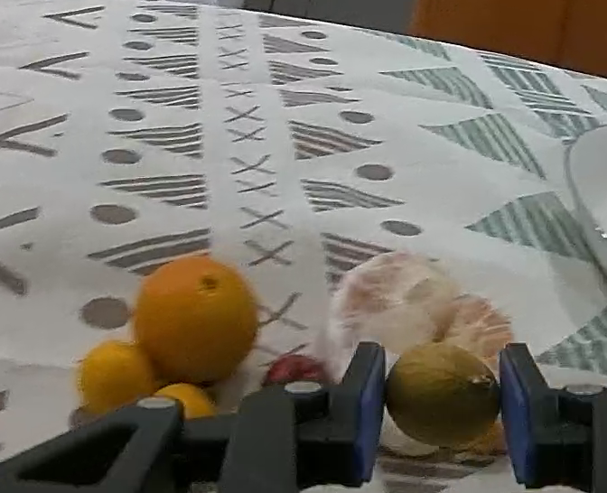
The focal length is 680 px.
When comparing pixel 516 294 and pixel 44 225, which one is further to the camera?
pixel 516 294

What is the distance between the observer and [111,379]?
0.189 m

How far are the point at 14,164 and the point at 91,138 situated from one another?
0.139ft

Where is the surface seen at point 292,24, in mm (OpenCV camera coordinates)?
(-12, -163, 482)

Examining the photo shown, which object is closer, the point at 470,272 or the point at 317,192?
the point at 470,272

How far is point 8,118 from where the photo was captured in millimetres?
313

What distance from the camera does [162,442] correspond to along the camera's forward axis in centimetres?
8.9

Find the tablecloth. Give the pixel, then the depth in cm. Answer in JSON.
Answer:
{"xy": [3, 158], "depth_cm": 28.5}

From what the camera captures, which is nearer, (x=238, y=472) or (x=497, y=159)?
(x=238, y=472)

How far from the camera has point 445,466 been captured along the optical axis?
8.02 inches

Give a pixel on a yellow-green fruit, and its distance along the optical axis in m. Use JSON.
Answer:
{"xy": [443, 393], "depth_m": 0.128}

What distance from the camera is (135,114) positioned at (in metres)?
0.337

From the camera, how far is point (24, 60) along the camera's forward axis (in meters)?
0.369

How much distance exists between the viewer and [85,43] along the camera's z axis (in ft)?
1.307

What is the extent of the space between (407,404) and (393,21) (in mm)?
1692

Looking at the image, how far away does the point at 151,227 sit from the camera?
262mm

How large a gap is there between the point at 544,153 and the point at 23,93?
0.992ft

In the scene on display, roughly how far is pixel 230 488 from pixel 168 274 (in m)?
0.138

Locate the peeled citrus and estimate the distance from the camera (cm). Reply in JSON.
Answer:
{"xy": [418, 302], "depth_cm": 24.1}

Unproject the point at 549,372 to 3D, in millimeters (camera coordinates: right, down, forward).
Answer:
(92, 49, 242)
